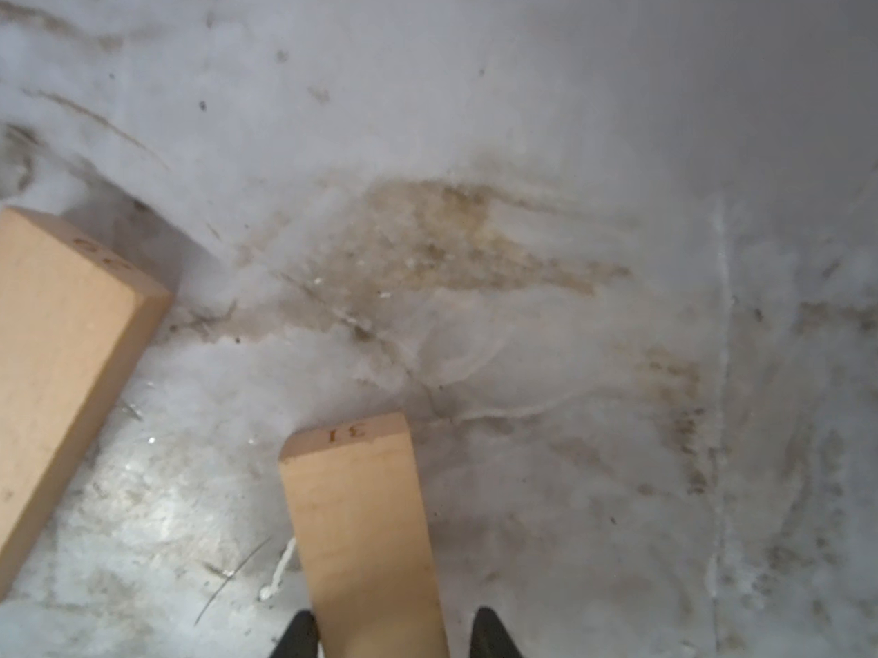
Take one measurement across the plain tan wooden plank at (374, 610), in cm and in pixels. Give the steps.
Actual size: about 2.4 cm
Opposite edges: (318, 622), (438, 597)
Size in pixels = sqrt((438 - 318)^2 + (622 - 597)^2) = 123 px
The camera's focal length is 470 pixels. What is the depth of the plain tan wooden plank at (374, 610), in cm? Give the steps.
Distance from the camera = focal length * actual size / size in pixels = 470 * 2.4 / 123 = 9.2 cm
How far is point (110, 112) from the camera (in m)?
0.09
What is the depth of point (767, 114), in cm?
9.5
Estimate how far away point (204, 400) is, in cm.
9.5
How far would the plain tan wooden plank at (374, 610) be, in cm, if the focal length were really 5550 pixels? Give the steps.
Distance from the camera = focal length * actual size / size in pixels = 5550 * 2.4 / 123 = 108.3 cm
